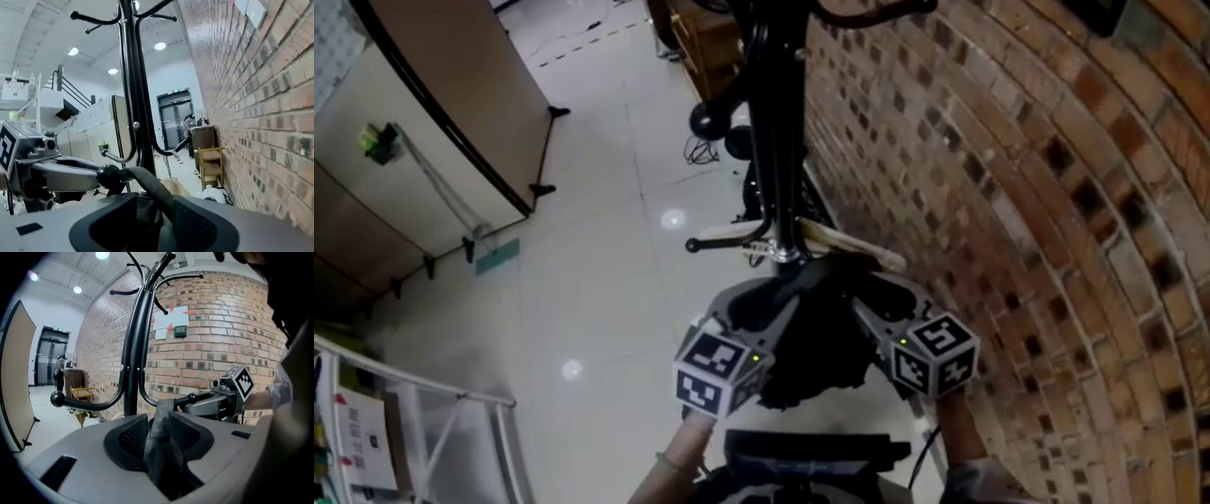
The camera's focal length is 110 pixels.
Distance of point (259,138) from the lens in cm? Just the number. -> 42
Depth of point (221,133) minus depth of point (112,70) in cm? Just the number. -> -302
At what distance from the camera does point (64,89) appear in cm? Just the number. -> 266
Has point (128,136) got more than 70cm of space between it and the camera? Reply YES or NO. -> YES
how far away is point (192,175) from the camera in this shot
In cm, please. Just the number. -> 199
